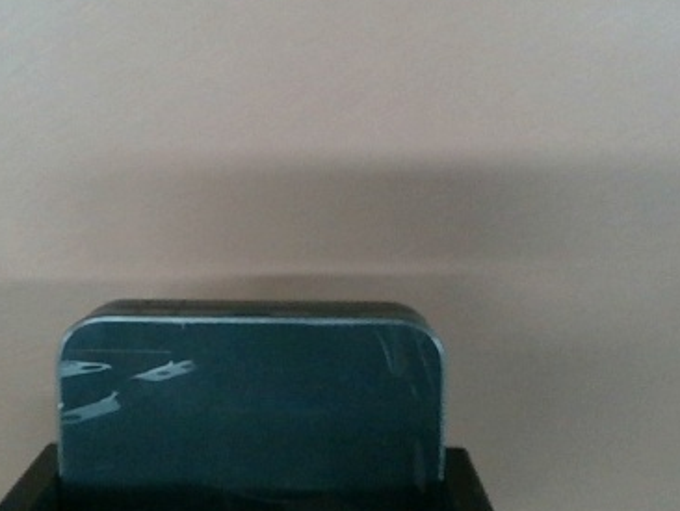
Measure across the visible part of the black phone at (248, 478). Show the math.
Actual span ≈ 7.3 cm
Edges: (60, 478), (439, 478)
Apparent span = 439 − 60 = 379 px
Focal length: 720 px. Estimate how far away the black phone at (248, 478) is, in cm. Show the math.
Distance from the camera = focal length × actual span ÷ apparent span = 720 × 7.3 ÷ 379 = 13.9 cm
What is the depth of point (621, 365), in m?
0.227
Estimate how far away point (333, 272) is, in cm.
21.3
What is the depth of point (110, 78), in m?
0.197
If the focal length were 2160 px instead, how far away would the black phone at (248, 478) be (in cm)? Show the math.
Distance from the camera = focal length × actual span ÷ apparent span = 2160 × 7.3 ÷ 379 = 41.6 cm
